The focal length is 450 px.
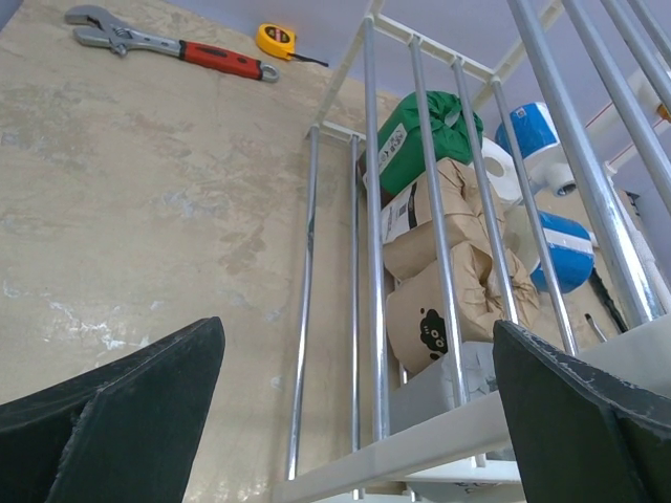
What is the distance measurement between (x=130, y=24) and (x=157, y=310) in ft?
1.328

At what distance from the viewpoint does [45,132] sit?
47.8 cm

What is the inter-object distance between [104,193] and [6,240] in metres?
0.091

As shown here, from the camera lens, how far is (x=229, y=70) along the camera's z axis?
0.628m

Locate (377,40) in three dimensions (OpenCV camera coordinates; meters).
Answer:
(0.069, -0.338, 0.719)

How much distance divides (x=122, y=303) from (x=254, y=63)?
39.0 centimetres

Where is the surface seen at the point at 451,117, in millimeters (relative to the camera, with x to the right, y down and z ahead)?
(138, -158, 525)

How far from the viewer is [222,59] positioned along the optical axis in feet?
2.039

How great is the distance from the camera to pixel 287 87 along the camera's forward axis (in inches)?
26.28

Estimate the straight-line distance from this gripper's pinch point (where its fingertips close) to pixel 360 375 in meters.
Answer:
0.337

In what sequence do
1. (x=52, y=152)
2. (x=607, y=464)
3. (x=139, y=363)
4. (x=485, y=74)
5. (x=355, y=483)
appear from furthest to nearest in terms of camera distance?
(x=485, y=74), (x=52, y=152), (x=355, y=483), (x=139, y=363), (x=607, y=464)

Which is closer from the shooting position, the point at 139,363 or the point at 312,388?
the point at 139,363

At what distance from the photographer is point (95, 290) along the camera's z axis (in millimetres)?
416

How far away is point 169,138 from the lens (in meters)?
0.533

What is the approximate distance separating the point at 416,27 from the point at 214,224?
18.01 inches

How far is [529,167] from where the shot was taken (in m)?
0.606

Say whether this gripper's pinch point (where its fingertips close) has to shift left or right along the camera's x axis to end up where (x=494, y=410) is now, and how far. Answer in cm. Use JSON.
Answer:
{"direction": "right", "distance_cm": 5.1}

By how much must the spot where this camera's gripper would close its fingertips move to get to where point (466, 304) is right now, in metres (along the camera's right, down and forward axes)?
(0.107, 0.021, 0.236)

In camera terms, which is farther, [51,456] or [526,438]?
[526,438]

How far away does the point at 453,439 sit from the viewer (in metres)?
0.180

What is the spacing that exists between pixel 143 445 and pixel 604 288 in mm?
776

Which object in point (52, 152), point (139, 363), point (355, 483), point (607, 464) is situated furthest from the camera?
point (52, 152)

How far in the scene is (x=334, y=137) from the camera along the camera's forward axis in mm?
652

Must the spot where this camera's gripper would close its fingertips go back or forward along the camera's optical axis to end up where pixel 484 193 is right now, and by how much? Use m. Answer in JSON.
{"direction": "forward", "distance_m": 0.247}

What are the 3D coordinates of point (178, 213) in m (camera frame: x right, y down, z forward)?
(-0.162, -0.040, 0.489)

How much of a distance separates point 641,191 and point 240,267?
3.199ft

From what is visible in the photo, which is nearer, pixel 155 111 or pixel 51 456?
pixel 51 456
